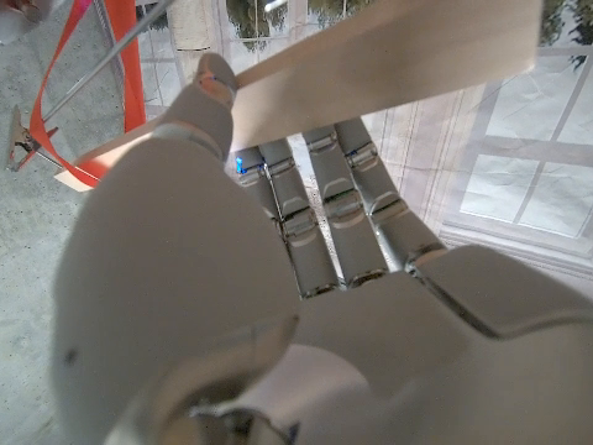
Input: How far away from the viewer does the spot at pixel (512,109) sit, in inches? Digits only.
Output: 18.9
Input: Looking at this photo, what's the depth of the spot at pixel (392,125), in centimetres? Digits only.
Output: 56.3
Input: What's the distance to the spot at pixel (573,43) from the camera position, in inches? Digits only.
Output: 16.7
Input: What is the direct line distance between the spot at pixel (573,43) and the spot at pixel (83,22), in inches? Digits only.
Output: 44.3
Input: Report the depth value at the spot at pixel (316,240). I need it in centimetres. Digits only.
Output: 12.0
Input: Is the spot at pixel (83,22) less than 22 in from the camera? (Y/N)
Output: N.
